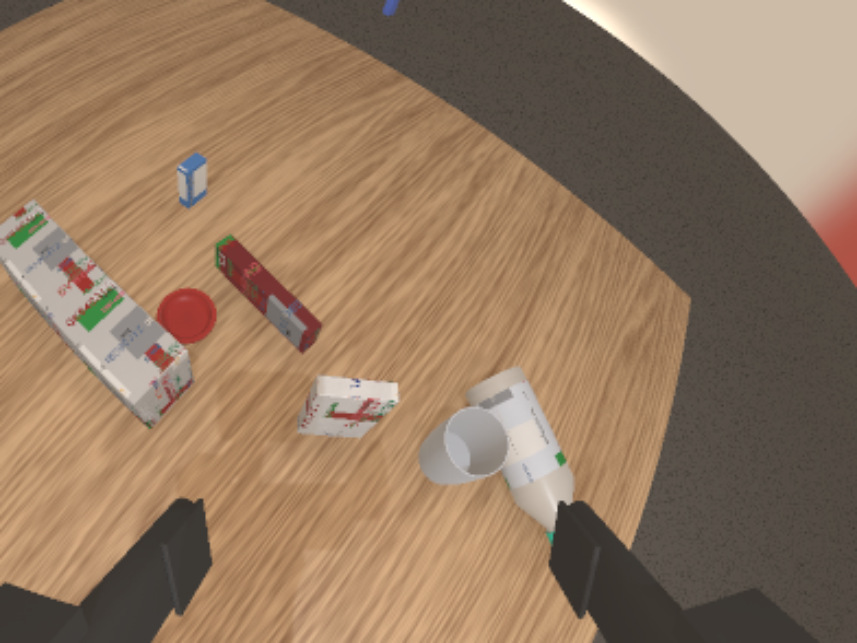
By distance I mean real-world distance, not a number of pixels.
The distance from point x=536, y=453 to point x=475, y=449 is 5.5 cm.
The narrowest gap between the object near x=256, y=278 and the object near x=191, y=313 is 2.8 cm.
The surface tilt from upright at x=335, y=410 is 0°.
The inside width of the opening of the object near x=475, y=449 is 5.3 cm.
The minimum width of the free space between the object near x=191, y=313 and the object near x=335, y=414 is 10.3 cm.
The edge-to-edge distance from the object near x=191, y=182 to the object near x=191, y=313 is 9.8 cm.
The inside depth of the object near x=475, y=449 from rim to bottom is 6.0 cm.
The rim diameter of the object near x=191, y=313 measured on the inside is 4.5 cm.
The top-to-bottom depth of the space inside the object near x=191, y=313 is 0.7 cm.
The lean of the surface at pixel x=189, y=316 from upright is 90°.
